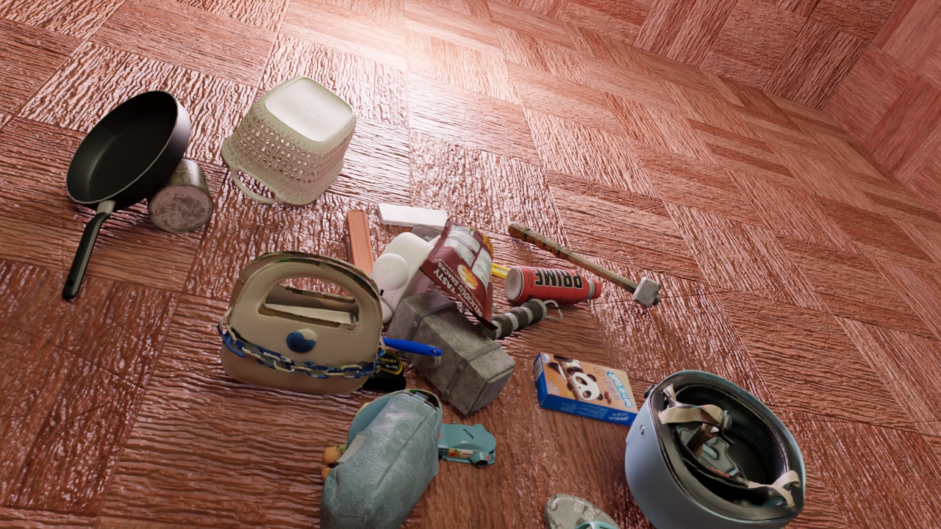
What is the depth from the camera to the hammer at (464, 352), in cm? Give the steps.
Edge pixels: (401, 300), (497, 396)
True span across the line of sight ≈ 20.9 cm
Span in the image = √((497 − 401)² + (396 − 300)²) = 136 px
Focal length ≈ 670 px
Distance = focal length × true span ÷ span in the image = 670 × 20.9 ÷ 136 = 103.0 cm
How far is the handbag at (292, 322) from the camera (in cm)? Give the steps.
Edge pixels: (218, 323), (382, 322)
True span across the line of sight ≈ 19.7 cm
Span in the image = √((382 − 218)² + (323 − 322)²) = 164 px
Distance = focal length × true span ÷ span in the image = 670 × 19.7 ÷ 164 = 80.5 cm
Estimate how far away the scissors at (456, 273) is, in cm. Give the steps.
Edge pixels: (474, 229), (474, 315)
True span across the line of sight ≈ 14.4 cm
Span in the image = 315 − 229 = 86 px
Distance = focal length × true span ÷ span in the image = 670 × 14.4 ÷ 86 = 112.2 cm
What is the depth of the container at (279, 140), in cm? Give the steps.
Edge pixels: (332, 91), (249, 197)
True span across the line of sight ≈ 23.6 cm
Span in the image = √((332 − 249)² + (197 − 91)²) = 135 px
Distance = focal length × true span ÷ span in the image = 670 × 23.6 ÷ 135 = 117.1 cm
